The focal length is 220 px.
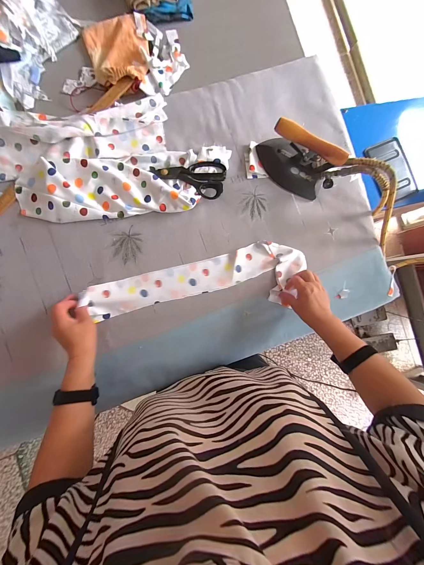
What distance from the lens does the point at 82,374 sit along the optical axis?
1.390 ft

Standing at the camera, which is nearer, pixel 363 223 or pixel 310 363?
pixel 363 223

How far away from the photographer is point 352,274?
1.988 feet

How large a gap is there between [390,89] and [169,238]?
208.7 cm

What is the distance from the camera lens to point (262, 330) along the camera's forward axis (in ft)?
1.898

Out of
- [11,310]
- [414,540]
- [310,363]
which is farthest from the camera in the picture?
[310,363]

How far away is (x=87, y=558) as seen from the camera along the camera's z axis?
202 mm

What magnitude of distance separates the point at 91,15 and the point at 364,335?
6.571 feet

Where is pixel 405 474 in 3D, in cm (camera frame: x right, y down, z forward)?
(19.6, 19.4, 22.7)

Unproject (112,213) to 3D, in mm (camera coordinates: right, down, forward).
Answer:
(-238, -164, 536)

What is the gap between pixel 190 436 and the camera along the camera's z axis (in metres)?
0.253

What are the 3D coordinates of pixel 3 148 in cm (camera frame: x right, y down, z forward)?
(-49.1, -31.4, 52.7)

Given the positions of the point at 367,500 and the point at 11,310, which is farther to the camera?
the point at 11,310

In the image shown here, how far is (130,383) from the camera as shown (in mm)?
534

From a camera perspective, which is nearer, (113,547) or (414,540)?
(414,540)

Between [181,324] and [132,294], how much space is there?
0.459 feet

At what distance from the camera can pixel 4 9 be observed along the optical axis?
49.5cm

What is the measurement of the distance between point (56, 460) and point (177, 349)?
283mm

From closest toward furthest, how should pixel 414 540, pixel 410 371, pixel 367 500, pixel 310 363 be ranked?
pixel 414 540 → pixel 367 500 → pixel 310 363 → pixel 410 371

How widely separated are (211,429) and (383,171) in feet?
2.036

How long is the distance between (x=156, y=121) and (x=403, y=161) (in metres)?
0.877

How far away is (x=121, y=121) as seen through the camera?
21.50 inches

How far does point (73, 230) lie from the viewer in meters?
0.539
